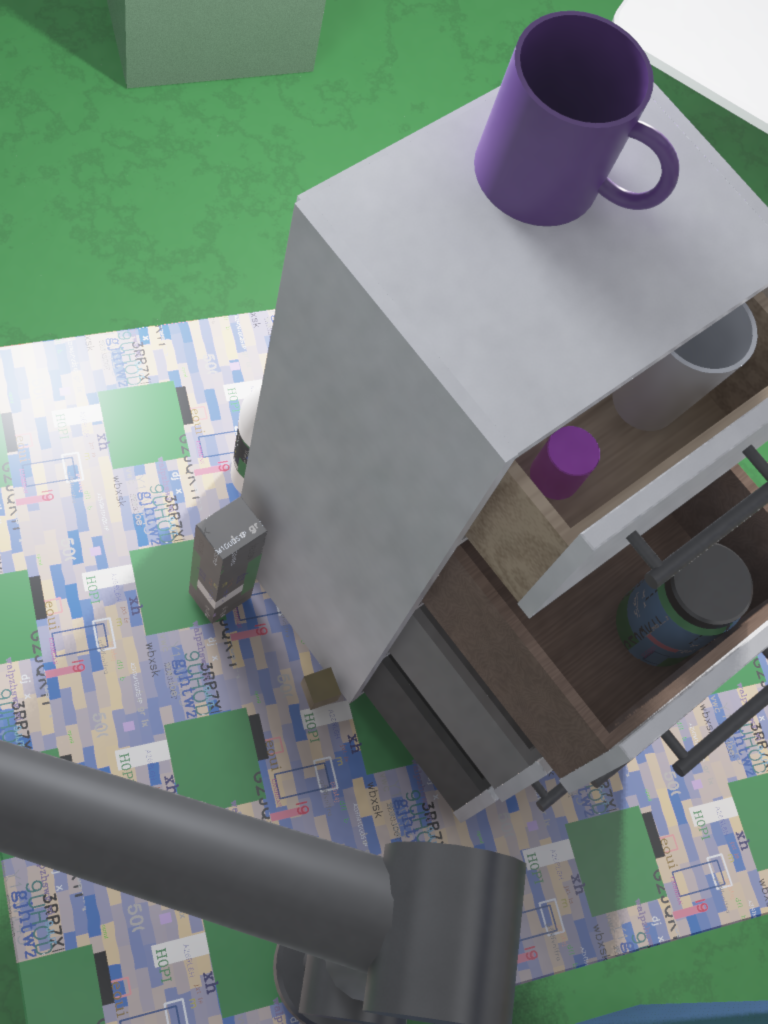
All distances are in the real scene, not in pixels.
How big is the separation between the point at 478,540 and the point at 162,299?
1562 mm

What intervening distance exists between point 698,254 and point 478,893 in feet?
1.30

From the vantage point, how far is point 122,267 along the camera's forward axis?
2.27 metres

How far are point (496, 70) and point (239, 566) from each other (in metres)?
1.78

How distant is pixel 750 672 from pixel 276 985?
56.6 cm

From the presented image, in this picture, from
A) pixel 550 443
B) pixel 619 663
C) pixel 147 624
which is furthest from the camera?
pixel 147 624

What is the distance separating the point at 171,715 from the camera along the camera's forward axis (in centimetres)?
119.6

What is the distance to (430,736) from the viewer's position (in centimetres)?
113.1

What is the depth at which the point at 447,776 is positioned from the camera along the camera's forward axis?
1155 mm

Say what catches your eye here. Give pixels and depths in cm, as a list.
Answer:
- cylinder (565, 462): 81.6 cm
- block (320, 688): 120.1 cm

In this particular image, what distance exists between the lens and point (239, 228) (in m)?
2.35

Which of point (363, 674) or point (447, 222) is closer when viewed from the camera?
point (447, 222)

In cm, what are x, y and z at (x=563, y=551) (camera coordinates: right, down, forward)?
(10.3, 2.3, 73.5)

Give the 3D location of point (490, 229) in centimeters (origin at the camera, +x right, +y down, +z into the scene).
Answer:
(6.3, -16.6, 75.3)

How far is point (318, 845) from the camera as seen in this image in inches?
29.43

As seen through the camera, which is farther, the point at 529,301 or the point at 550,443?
the point at 550,443

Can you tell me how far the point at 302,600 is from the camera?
1.17 meters

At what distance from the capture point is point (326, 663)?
3.994 ft
